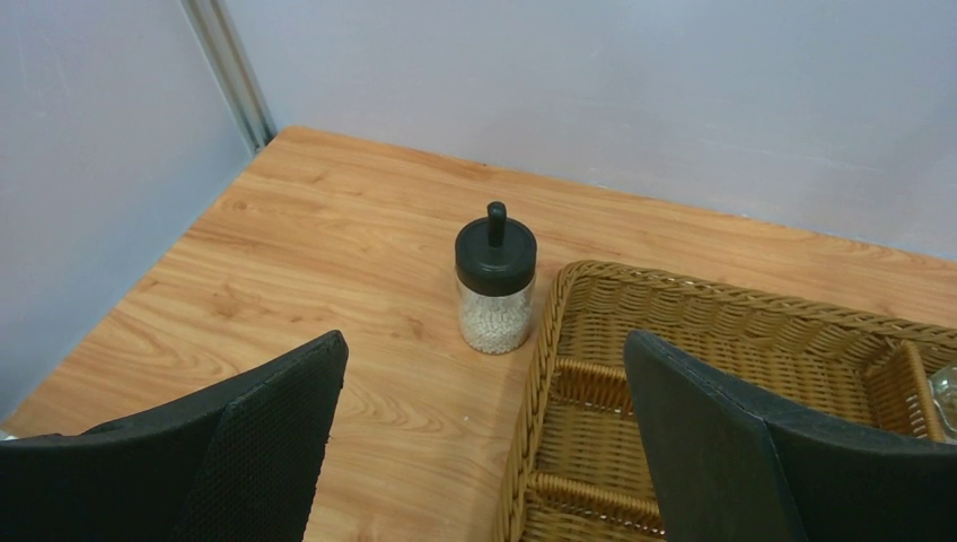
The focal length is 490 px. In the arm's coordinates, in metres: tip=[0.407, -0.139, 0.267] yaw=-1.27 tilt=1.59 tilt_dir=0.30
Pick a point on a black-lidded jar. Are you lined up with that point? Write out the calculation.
Black-lidded jar: at (497, 247)
Spot straight below the gripper: (484, 540)
Error right in the image ~ 0.006 m
Error up in the image ~ 0.167 m
Image right, in the arm's axes = (cos(yaw), sin(yaw)) = (cos(-1.27), sin(-1.27)) = (0.296, -0.955)
Image up, in the arm's axes = (-sin(yaw), cos(yaw)) = (0.955, 0.296)
Move = error right * image right + error up * image up = 0.006 * (0.296, -0.955) + 0.167 * (0.955, 0.296) = (0.161, 0.044) m
Goal = tip + move = (0.407, -0.139) + (0.161, 0.044) = (0.568, -0.095) m
Distance to move = sqrt(0.161**2 + 0.044**2) = 0.167 m
Lined up (within 0.02 m)? 0.167 >= 0.02, so no
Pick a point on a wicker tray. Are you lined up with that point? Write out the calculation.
Wicker tray: at (845, 360)
Spot straight below the gripper: (484, 540)
Error right in the image ~ 0.301 m
Error up in the image ~ 0.134 m
Image right, in the arm's axes = (cos(yaw), sin(yaw)) = (cos(-1.27), sin(-1.27)) = (0.296, -0.955)
Image up, in the arm's axes = (-sin(yaw), cos(yaw)) = (0.955, 0.296)
Move = error right * image right + error up * image up = 0.301 * (0.296, -0.955) + 0.134 * (0.955, 0.296) = (0.217, -0.248) m
Goal = tip + move = (0.407, -0.139) + (0.217, -0.248) = (0.624, -0.387) m
Distance to move = sqrt(0.217**2 + (-0.248)**2) = 0.330 m
Lined up (within 0.02 m)? 0.330 >= 0.02, so no
